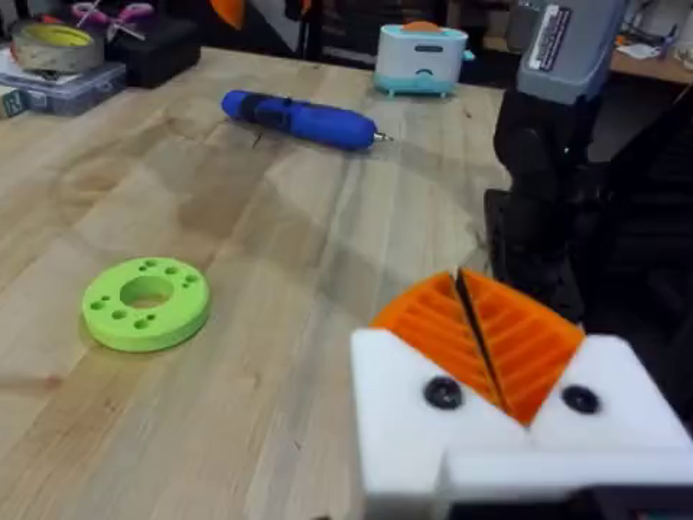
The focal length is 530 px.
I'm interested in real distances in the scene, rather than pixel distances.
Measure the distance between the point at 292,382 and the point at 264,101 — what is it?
423 mm

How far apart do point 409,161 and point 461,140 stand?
4.29 inches

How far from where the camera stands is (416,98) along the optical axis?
0.826 m

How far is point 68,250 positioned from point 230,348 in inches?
7.14

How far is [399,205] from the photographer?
55.6 cm

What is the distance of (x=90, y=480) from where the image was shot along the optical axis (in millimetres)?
282

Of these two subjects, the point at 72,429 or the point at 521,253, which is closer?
the point at 72,429

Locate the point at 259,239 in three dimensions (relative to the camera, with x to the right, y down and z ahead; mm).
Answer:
(-80, -19, 480)

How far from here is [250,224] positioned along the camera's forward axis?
0.498m

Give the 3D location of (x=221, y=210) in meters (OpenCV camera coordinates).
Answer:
(-0.123, -0.049, 0.514)

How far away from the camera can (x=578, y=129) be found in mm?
417

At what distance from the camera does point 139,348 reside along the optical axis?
352mm

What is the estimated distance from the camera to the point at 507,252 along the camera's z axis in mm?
481

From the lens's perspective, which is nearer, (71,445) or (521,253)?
(71,445)

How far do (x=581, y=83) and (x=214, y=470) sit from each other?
14.42 inches

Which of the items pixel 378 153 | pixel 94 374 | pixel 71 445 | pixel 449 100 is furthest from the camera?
pixel 449 100

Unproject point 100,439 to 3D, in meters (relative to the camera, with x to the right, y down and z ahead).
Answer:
(-0.144, 0.105, 0.302)

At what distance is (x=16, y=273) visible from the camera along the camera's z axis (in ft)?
1.336

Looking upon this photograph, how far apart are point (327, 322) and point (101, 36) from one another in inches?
22.36

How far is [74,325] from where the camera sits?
370mm

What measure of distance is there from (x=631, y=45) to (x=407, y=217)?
148.9 centimetres

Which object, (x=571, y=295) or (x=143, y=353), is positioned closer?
(x=143, y=353)

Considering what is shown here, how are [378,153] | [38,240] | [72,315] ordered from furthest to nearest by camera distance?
1. [378,153]
2. [38,240]
3. [72,315]
